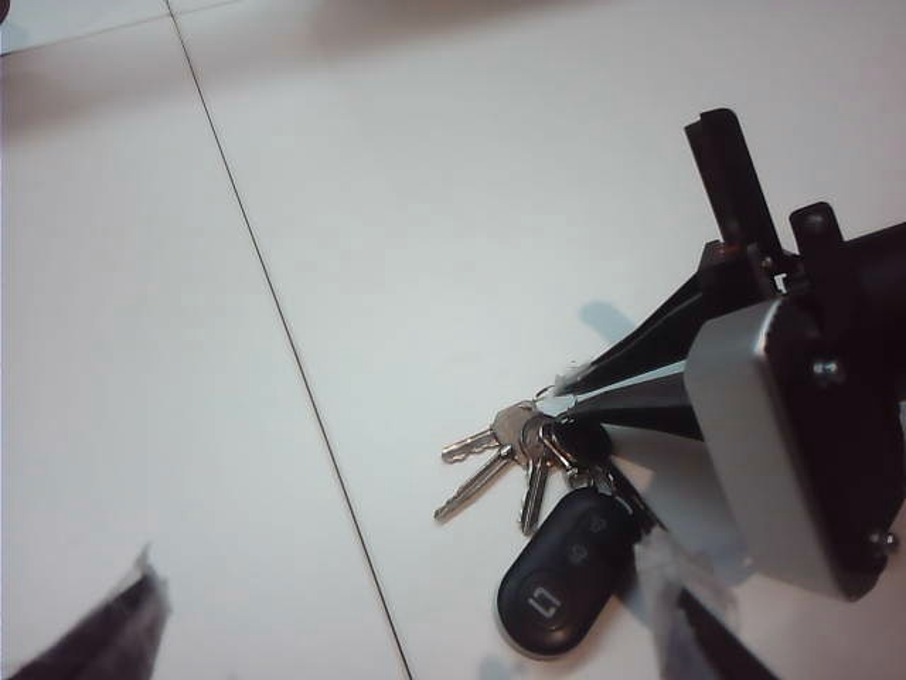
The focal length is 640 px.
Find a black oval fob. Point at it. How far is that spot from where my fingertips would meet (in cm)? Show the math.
Where the fingertips would meet: pixel (402, 599), depth ≈ 9.5 cm
Black oval fob: pixel (574, 563), depth ≈ 24.0 cm
Forward = object depth − fingertip depth = 24.0 − 9.5 = 14.5 cm
Right of the fingertips ≈ 5.0 cm
Down from the fingertips ≈ 4.5 cm
Distance = √(forward² + right² + down²) = √(14.5² + 5.0² + 4.5²) = 16.0 cm
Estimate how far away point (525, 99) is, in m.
0.43
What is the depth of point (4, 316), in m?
0.34
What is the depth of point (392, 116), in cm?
42.8
